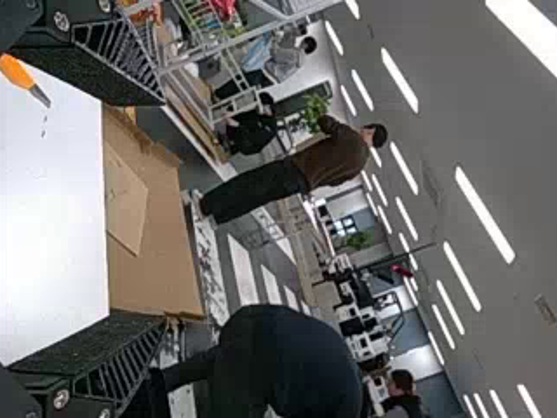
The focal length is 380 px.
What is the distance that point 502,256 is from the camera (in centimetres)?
421.4

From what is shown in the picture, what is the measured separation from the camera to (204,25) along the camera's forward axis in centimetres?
128.3

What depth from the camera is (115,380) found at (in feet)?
0.456

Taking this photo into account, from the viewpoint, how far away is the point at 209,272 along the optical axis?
10.204 ft

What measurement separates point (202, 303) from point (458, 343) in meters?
7.804

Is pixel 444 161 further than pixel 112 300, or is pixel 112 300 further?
pixel 444 161

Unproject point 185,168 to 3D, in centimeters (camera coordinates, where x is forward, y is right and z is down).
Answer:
(346.9, -83.1, -37.0)

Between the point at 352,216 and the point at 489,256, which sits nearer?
the point at 489,256

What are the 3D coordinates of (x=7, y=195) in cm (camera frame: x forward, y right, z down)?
(52.8, -36.2, -1.8)

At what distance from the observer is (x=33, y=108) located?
648mm

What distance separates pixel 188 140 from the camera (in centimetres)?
382.7

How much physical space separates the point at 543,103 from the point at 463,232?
3123mm

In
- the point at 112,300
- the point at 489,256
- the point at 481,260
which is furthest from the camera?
the point at 481,260

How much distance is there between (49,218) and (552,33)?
268.7cm

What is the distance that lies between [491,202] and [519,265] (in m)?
0.721

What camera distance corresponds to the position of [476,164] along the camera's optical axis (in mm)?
4022

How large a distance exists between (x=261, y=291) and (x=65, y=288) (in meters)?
3.865

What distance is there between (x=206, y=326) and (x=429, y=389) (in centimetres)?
1145.3

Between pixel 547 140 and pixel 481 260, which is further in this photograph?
pixel 481 260

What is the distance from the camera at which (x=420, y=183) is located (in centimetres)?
659.9

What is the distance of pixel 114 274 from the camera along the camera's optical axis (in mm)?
1867

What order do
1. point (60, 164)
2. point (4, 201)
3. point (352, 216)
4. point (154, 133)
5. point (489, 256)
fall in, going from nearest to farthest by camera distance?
1. point (4, 201)
2. point (60, 164)
3. point (154, 133)
4. point (489, 256)
5. point (352, 216)

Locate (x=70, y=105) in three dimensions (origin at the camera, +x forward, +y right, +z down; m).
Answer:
(0.751, -0.399, -0.200)
